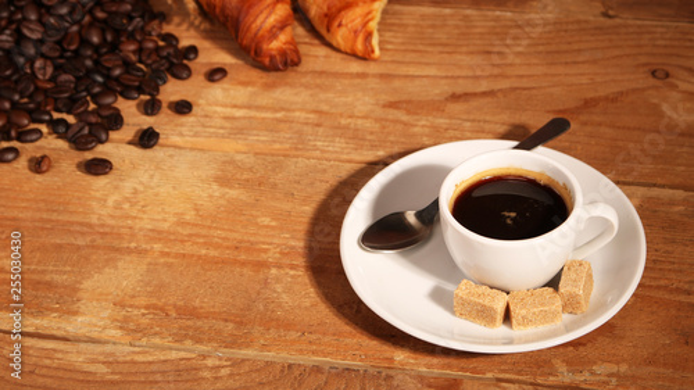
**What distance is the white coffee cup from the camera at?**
roughly 473 millimetres

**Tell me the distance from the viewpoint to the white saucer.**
roughly 511 millimetres

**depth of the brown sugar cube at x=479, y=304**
roughly 478 millimetres

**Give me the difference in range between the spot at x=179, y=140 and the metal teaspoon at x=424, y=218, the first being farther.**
roughly 103 millimetres

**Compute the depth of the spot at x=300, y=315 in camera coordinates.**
roughly 529 millimetres

